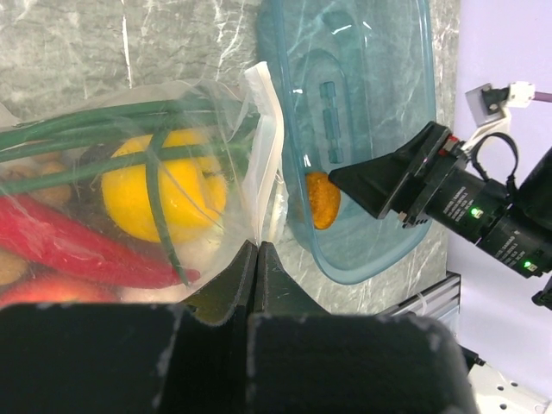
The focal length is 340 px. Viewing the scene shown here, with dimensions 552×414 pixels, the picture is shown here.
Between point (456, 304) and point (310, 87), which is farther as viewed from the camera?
point (456, 304)

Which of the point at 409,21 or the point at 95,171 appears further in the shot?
the point at 409,21

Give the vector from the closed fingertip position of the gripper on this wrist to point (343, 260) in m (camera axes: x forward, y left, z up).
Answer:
(0.345, -0.107, -0.058)

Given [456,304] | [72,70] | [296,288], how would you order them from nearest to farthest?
1. [296,288]
2. [72,70]
3. [456,304]

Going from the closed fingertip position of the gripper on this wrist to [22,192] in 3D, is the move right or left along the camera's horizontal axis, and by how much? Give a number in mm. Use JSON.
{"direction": "left", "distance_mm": 176}

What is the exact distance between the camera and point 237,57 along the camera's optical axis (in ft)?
1.155

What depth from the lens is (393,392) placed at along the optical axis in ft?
0.094

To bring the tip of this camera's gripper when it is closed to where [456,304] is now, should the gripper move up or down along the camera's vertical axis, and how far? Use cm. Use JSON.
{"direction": "down", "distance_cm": 19.4}

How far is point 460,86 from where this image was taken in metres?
0.655

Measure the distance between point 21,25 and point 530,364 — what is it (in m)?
0.924

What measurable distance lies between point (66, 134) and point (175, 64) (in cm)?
11.6

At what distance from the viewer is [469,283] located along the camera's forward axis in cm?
72.9

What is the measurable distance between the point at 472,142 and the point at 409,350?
33.8 cm

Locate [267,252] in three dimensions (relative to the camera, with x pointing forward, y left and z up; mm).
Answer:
(127, 3, -16)

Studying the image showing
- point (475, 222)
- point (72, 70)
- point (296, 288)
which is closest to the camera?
point (296, 288)

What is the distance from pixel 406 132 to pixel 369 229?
177 mm

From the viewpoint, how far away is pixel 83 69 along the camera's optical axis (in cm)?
27.0

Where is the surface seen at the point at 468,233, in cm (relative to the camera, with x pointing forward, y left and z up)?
(31.1, -18.0, -2.2)

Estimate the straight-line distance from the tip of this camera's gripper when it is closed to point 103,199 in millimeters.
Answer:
185

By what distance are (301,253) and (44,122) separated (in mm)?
307

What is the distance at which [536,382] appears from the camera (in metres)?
0.661

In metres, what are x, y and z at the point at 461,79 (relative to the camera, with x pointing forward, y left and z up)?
(0.655, -0.365, 0.254)

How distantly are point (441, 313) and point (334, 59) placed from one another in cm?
56.7

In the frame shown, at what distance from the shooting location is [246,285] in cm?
9.5

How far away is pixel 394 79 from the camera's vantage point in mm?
519

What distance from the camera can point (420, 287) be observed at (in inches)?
25.54
